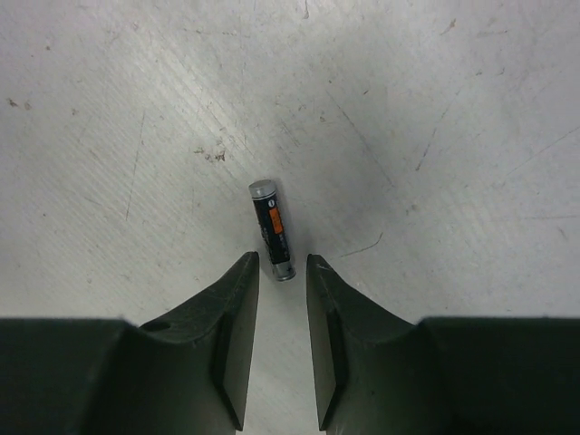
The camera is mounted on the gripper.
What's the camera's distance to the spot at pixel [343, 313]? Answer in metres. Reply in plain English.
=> The spot at pixel [343, 313] appears at a camera distance of 0.084 meters.
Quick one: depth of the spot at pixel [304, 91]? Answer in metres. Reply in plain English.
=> Measured from the camera, the spot at pixel [304, 91] is 0.126 meters away.
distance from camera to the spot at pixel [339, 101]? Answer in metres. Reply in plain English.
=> The spot at pixel [339, 101] appears at a camera distance of 0.126 meters.
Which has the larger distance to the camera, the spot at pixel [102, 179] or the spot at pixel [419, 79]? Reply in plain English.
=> Of the two, the spot at pixel [102, 179] and the spot at pixel [419, 79], the farther is the spot at pixel [102, 179].
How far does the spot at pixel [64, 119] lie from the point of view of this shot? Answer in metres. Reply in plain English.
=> The depth at the spot at pixel [64, 119] is 0.140 meters.
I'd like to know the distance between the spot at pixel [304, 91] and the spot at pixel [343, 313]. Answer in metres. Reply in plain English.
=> Going straight from the spot at pixel [304, 91] to the spot at pixel [343, 313] covers 0.079 meters.
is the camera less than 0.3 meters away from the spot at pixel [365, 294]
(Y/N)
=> Y
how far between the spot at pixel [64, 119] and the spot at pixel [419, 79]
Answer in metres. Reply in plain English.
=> The actual distance between the spot at pixel [64, 119] and the spot at pixel [419, 79] is close to 0.135 meters.
